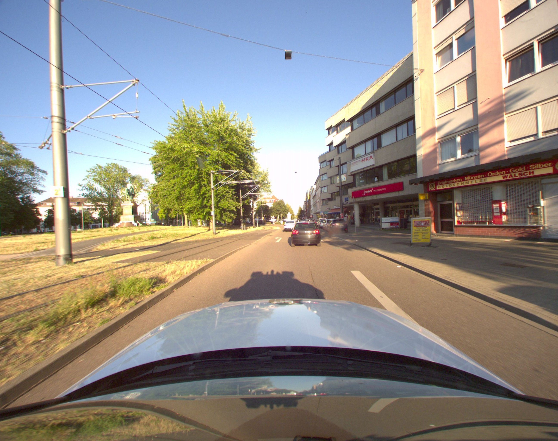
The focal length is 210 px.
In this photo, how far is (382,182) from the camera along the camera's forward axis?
24.8 meters

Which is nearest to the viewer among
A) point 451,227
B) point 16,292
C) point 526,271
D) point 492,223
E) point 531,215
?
point 16,292

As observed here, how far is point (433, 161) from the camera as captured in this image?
13.8 metres

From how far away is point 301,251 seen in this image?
10.3 meters

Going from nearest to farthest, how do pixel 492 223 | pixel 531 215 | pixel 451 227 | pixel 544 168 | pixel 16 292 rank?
pixel 16 292
pixel 544 168
pixel 531 215
pixel 492 223
pixel 451 227

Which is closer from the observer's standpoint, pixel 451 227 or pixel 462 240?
pixel 462 240

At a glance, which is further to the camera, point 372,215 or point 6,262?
point 372,215

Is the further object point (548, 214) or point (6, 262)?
point (6, 262)

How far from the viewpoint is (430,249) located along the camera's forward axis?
364 inches

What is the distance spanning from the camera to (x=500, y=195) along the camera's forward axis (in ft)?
35.8

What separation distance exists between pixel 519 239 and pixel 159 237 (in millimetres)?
26738

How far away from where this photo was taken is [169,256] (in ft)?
32.0

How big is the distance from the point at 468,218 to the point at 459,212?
616 mm

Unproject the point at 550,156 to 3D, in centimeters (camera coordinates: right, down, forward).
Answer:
(1110, -255, 866)

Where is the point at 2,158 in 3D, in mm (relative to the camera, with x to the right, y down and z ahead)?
(-53885, -11582, 40176)

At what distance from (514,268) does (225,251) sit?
1022 cm

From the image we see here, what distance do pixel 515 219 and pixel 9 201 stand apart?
234 feet

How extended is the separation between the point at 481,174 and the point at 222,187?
2399 cm

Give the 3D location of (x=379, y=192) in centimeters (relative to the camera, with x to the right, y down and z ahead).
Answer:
(1155, -316, 2503)

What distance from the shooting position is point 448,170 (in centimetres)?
1306

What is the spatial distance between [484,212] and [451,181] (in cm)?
239

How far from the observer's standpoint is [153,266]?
24.5 feet

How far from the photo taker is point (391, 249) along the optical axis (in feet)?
31.9
